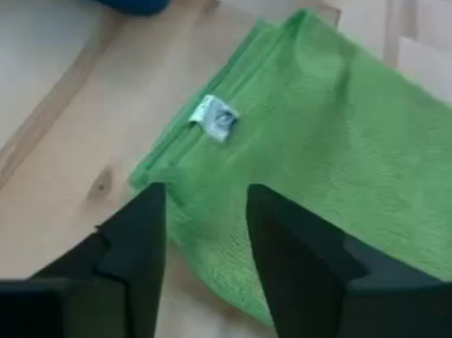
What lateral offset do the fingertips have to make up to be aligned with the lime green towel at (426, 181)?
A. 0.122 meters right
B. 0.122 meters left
A.

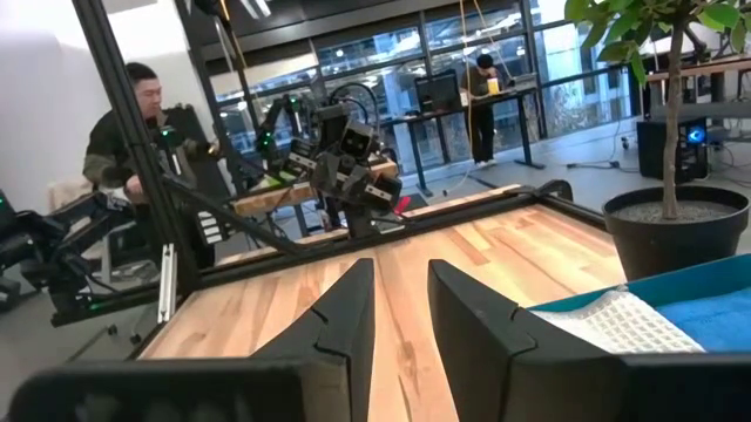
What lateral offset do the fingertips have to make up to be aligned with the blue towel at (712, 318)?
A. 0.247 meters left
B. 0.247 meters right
B.

